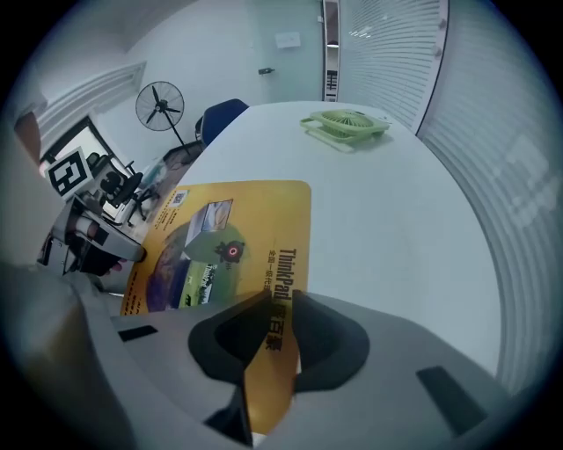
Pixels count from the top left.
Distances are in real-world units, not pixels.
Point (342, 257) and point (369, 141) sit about 0.27 m from each other.
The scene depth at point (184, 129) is 1.77 m.
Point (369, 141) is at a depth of 0.23 m.
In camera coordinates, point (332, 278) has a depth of 0.11 m.
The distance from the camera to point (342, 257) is 0.12 m.
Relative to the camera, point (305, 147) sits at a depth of 0.23 m.
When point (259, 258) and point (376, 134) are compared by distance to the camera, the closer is point (259, 258).
